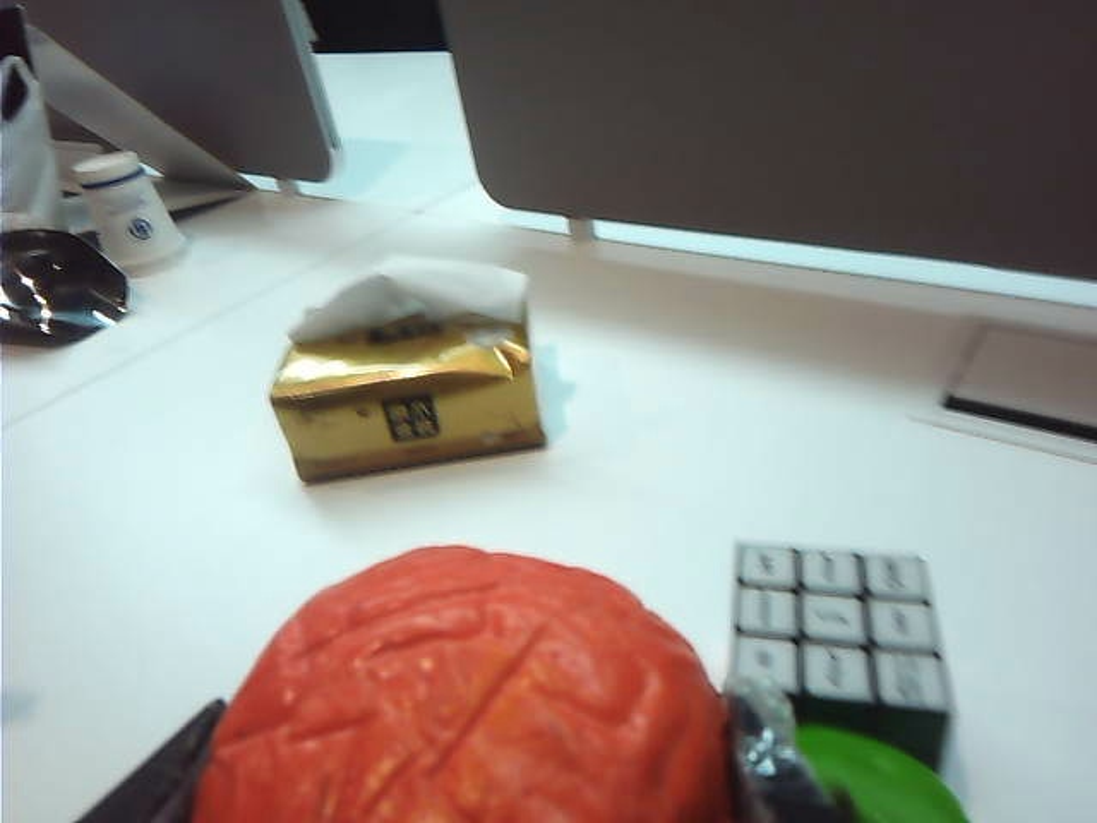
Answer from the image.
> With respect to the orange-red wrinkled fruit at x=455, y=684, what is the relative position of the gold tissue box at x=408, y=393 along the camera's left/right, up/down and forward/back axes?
2.6 inches left, 1.5 inches up, 12.3 inches forward.
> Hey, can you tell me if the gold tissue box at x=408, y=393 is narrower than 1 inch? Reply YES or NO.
NO.
